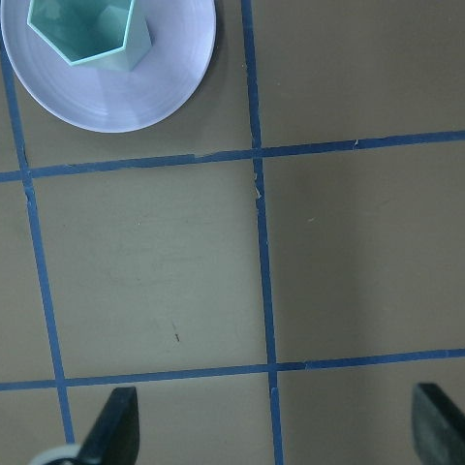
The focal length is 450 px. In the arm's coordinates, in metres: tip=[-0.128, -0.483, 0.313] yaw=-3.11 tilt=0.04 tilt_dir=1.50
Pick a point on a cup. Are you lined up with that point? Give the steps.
Cup: at (89, 28)
Where the gripper would land: (251, 243)
Error right in the image ≈ -0.152 m
Error up in the image ≈ 0.217 m
Image right, in the arm's axes = (cos(yaw), sin(yaw)) = (cos(-3.11), sin(-3.11)) = (-1.000, -0.032)
Image up, in the arm's axes = (-sin(yaw), cos(yaw)) = (0.032, -1.000)
Move = error right × image right + error up × image up = -0.152 × (-1.000, -0.032) + 0.217 × (0.032, -1.000) = (0.159, -0.212) m
Goal = tip + move = (-0.128, -0.483) + (0.159, -0.212) = (0.031, -0.695) m
Length of the move = √(0.159² + (-0.212)²) = 0.265 m
Lined up (within 0.02 m)? 0.265 ≥ 0.02, so no
